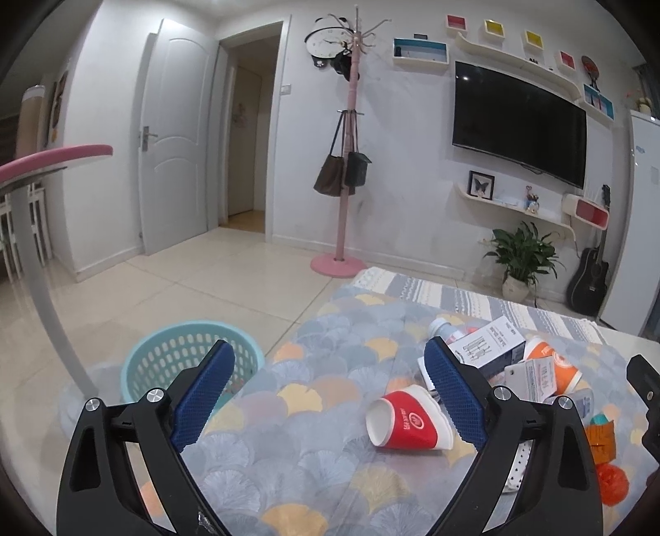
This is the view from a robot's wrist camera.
Prompt: In this picture, how far from the camera is point (x=388, y=226)?
Response: About 1.71 meters.

Prompt: Range to point (x=322, y=207)?
Response: About 1.82 meters.

Prompt: Is it point (x=431, y=161) or point (x=171, y=215) that's farther from the camera?
Response: Point (x=171, y=215) is deeper.

Prompt: Work out how far point (x=311, y=384) is from the camera's viewpoint.
Response: It's 0.28 meters away.

Prompt: Is point (x=324, y=334) in excess of 0.5 meters from the lens? Reply YES or NO.
Response: NO

Prompt: Are the camera and point (x=399, y=305) separated by more than 0.3 meters? Reply YES or NO.
Response: YES

